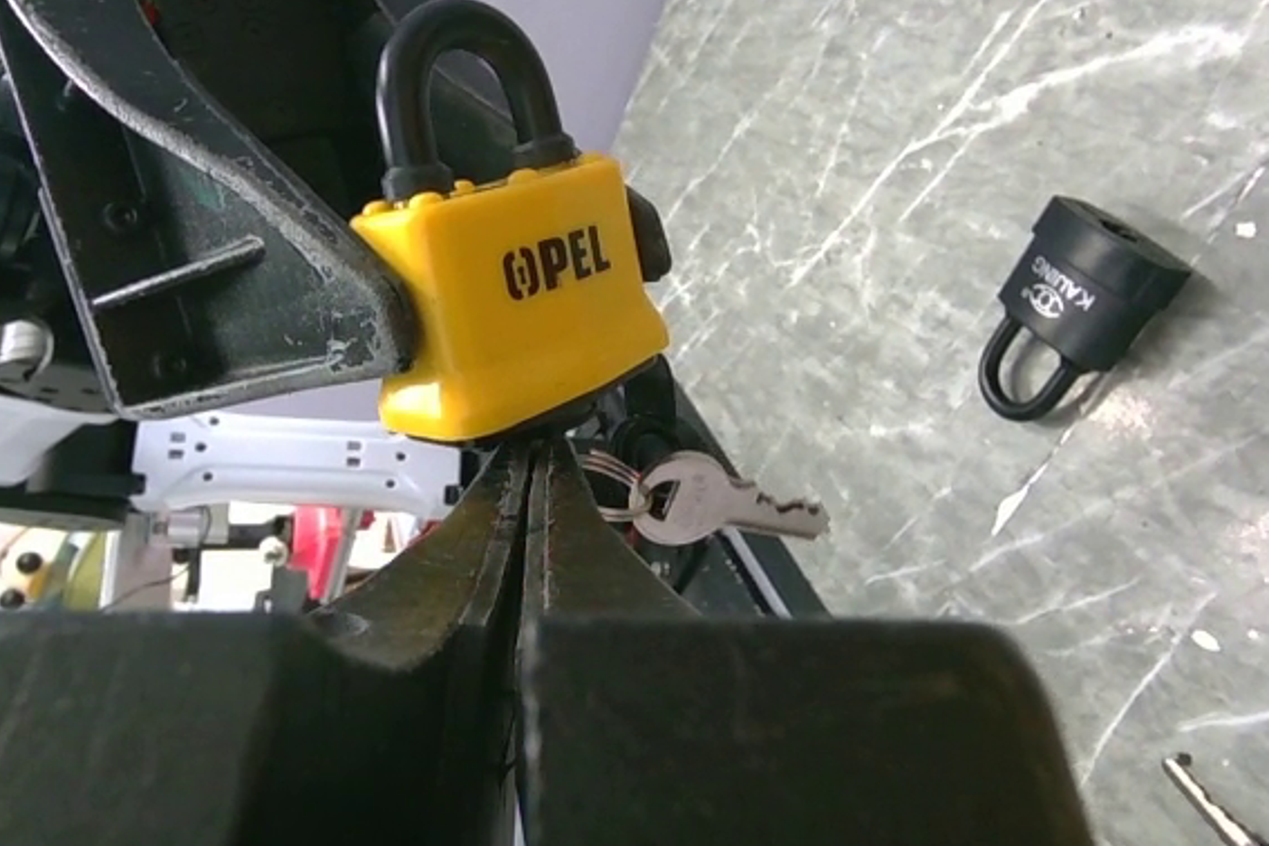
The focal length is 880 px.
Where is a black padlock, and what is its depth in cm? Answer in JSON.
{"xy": [1086, 285], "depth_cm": 32.7}
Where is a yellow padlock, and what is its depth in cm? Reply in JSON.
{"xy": [520, 274], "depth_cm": 13.0}
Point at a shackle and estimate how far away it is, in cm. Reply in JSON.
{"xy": [450, 23], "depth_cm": 13.3}
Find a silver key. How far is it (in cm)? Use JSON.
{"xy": [710, 502], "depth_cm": 15.8}
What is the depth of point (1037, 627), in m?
0.354
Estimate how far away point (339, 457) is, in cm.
55.3
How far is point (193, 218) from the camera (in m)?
0.157
